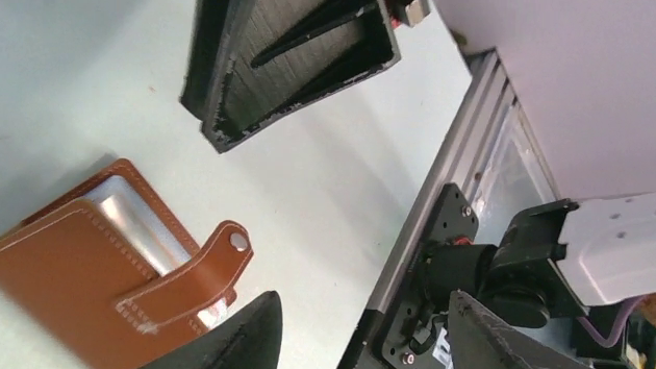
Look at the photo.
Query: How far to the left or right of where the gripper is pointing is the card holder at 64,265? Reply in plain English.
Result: Roughly 13cm to the left.
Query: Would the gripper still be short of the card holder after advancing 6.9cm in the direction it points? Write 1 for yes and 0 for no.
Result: 0
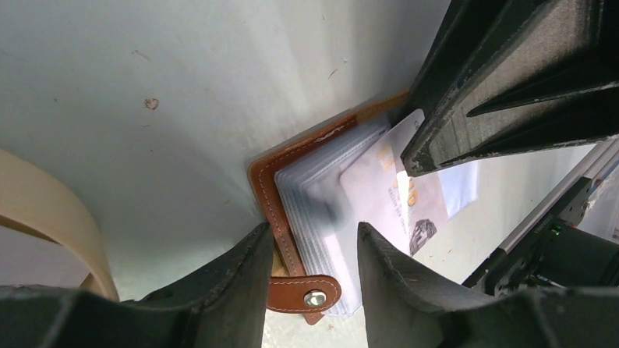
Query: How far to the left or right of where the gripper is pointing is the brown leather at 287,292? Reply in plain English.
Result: Roughly 1cm to the left.
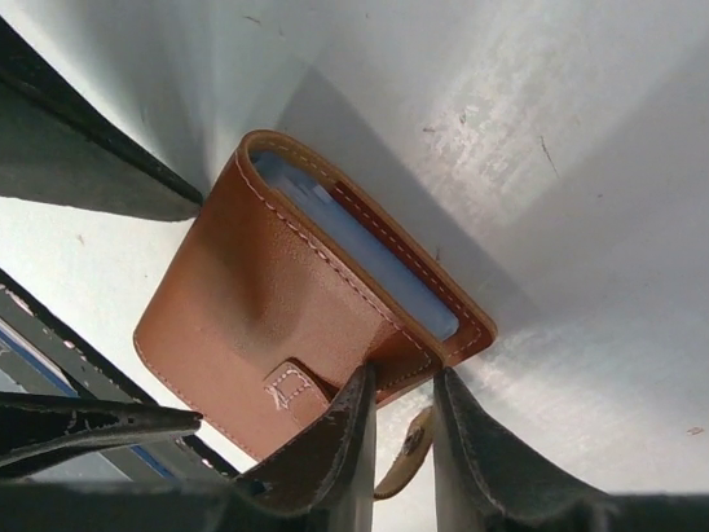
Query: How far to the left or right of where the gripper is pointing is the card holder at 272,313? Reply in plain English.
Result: Roughly 4cm to the left.
